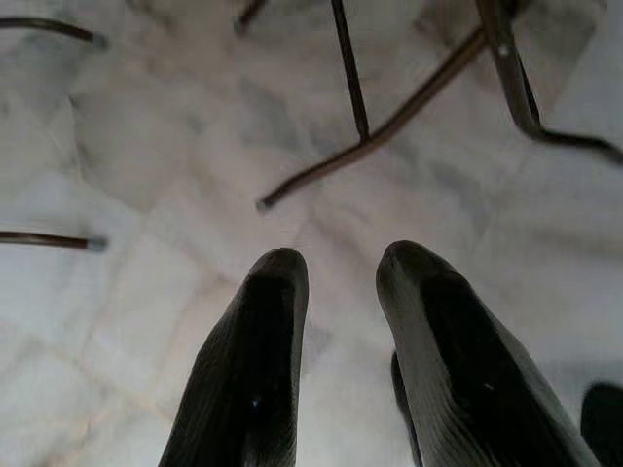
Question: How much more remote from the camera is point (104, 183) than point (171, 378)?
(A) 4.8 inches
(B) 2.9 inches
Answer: (A) 4.8 inches

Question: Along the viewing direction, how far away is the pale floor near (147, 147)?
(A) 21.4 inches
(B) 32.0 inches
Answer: (B) 32.0 inches

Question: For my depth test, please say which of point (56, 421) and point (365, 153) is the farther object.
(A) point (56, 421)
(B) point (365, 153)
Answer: (A) point (56, 421)

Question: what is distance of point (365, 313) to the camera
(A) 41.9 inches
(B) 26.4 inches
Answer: (B) 26.4 inches

